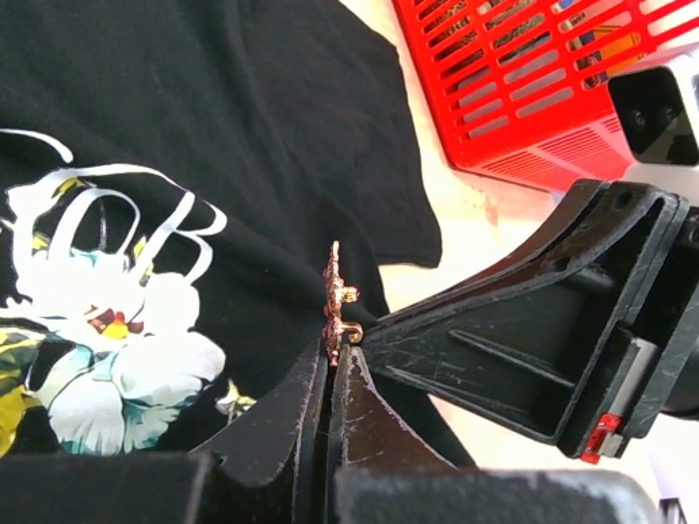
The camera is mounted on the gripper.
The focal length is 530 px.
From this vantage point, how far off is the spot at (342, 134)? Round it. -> 0.31 m
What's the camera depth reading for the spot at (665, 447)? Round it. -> 0.72 m
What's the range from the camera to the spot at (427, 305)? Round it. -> 0.20 m
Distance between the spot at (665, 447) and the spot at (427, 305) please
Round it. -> 0.71 m
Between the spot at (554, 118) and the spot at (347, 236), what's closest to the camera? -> the spot at (347, 236)
